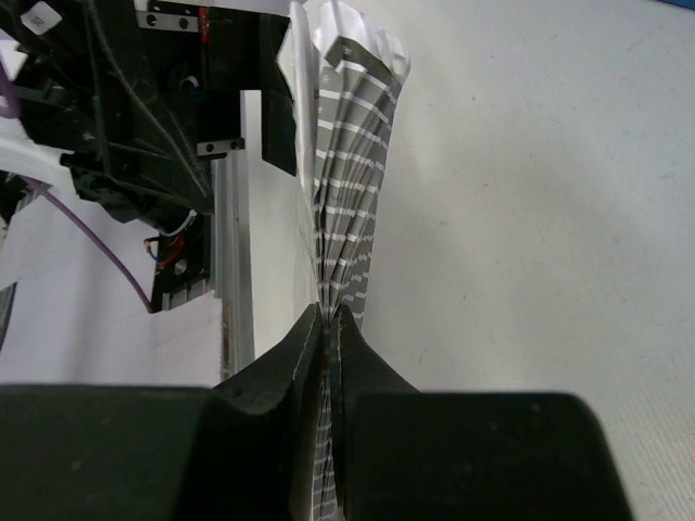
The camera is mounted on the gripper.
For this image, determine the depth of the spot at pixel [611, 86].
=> 0.317 m
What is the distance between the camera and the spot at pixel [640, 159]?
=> 0.286 m
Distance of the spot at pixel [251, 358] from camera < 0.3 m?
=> no
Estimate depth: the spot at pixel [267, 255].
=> 0.442 m
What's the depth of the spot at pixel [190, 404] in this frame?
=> 0.033 m
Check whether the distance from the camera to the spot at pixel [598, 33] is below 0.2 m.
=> no
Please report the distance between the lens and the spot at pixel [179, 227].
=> 0.516 m
